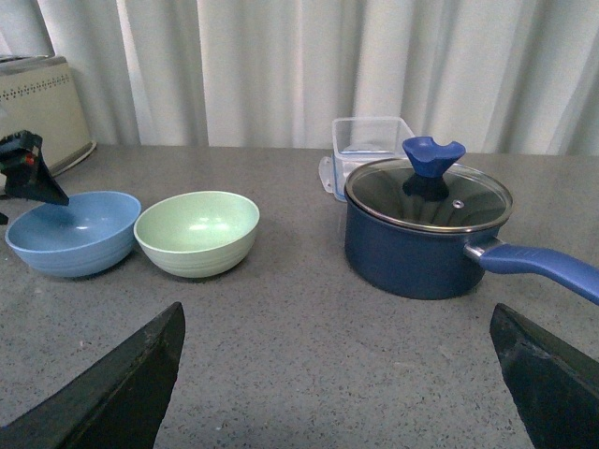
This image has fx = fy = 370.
In camera coordinates, the point at column 445, row 430 has a depth of 26.1 cm.
In this image, the depth of the point at column 274, row 178 is roughly 64.2 cm.
Measured from the camera, the point at column 579, row 201 is 57.3 cm away.
From where the picture was taken, the point at column 579, row 422 is about 7.2 cm away.
Comparing the point at column 338, row 119 with the point at column 451, row 426, the nearer to the camera is the point at column 451, row 426.
The point at column 270, row 311 is at a depth of 36.4 cm.
